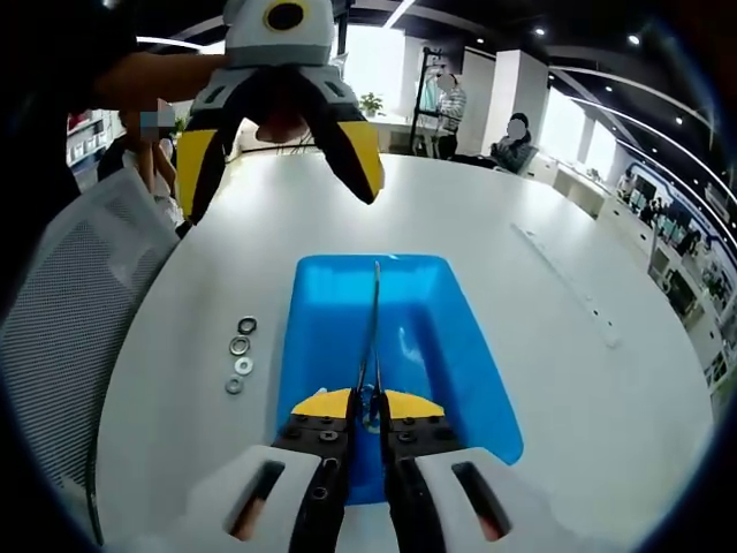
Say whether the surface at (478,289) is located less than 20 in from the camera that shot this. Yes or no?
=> Yes
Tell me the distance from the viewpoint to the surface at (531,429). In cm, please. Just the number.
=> 13.5
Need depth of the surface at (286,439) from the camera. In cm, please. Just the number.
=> 6.1
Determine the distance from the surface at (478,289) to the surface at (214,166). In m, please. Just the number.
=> 0.264
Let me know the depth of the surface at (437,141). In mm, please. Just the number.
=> 2062
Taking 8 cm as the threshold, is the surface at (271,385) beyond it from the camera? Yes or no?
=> Yes
